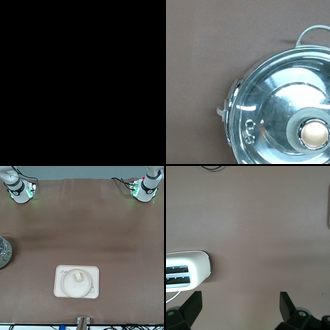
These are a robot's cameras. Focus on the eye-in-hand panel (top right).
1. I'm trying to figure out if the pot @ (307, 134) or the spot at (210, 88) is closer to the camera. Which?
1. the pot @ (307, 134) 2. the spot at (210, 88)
1
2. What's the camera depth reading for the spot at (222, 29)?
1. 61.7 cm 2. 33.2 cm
1
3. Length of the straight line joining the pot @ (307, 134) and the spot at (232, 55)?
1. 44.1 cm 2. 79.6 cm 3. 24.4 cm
3
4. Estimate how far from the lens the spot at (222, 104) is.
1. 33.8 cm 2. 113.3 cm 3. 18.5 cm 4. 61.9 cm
4
